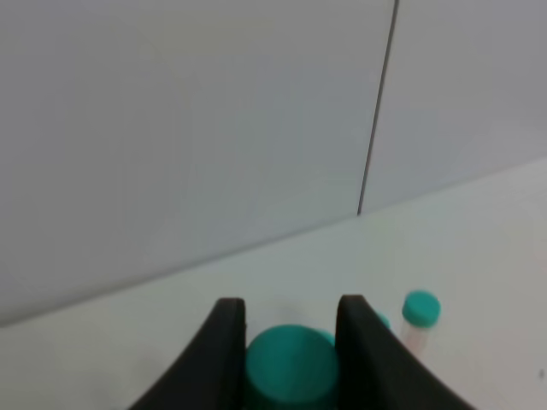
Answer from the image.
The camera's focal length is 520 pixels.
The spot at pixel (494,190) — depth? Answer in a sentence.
It's 60.8 centimetres away.

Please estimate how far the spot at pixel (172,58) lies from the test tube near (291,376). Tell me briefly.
roughly 29.3 centimetres

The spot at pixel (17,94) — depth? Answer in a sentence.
Its depth is about 32.2 centimetres.

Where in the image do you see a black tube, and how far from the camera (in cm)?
The camera can't see the black tube from here.

